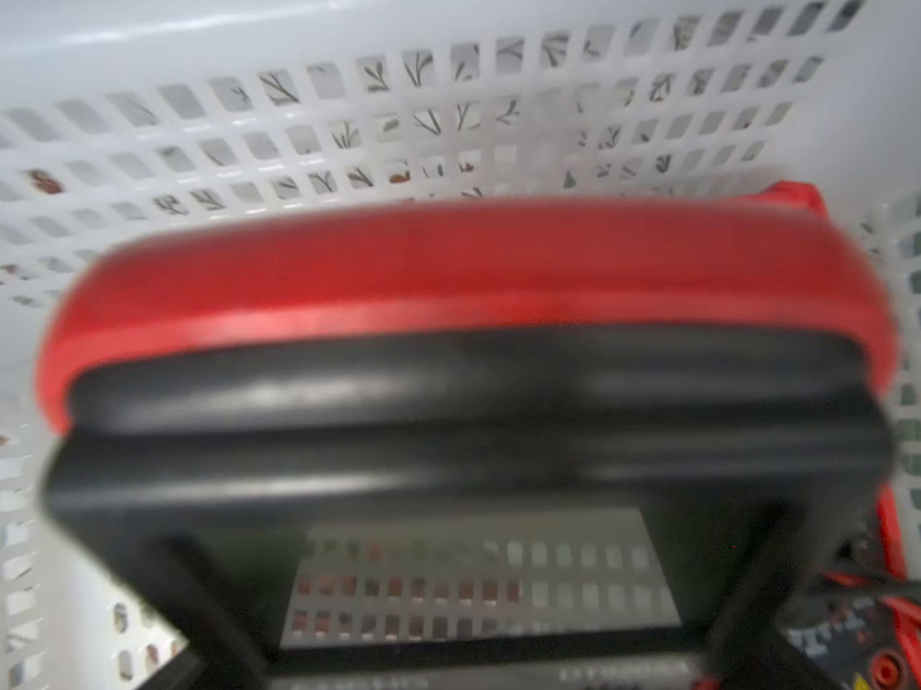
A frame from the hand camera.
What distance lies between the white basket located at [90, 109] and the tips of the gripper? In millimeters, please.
135
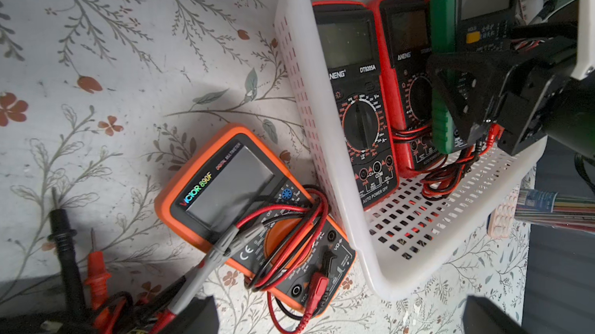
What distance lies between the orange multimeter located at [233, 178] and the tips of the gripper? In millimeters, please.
124
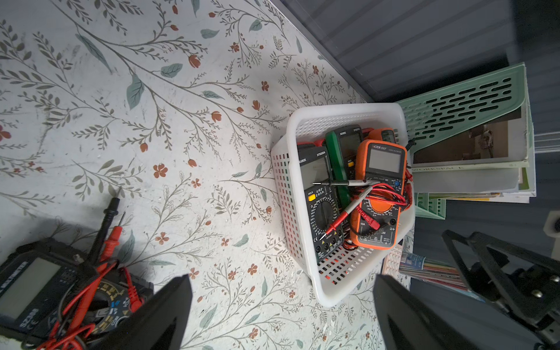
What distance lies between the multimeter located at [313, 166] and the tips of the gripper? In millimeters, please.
236
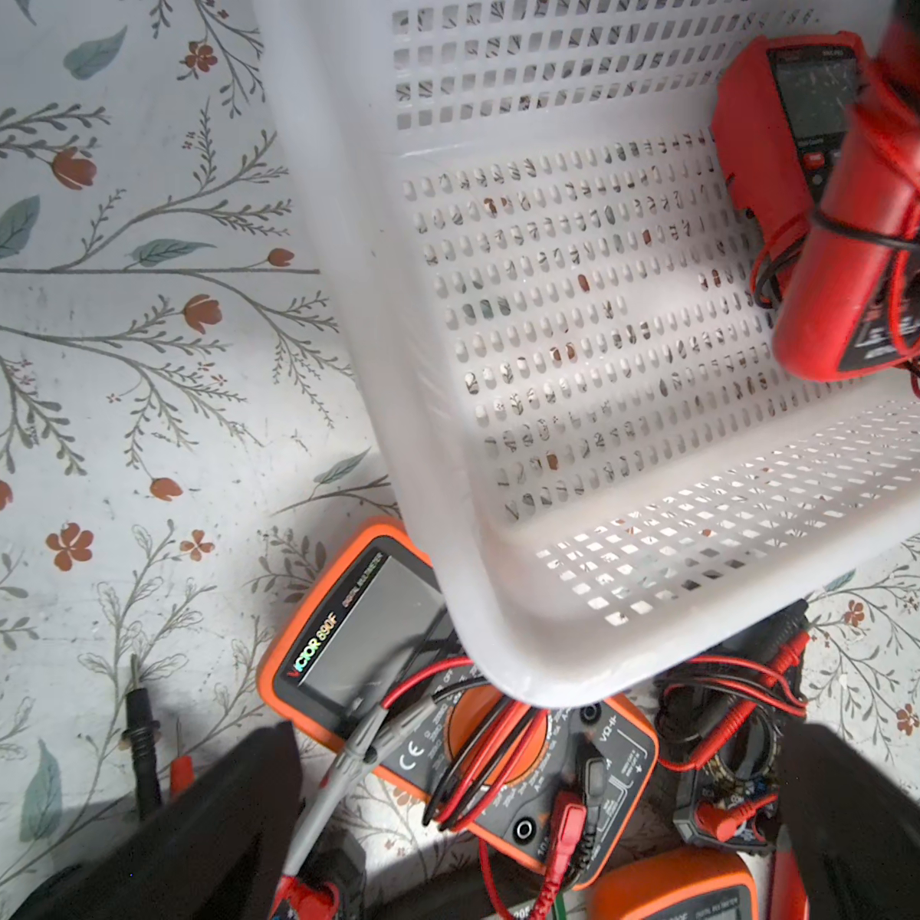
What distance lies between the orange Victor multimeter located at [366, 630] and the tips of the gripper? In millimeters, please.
127
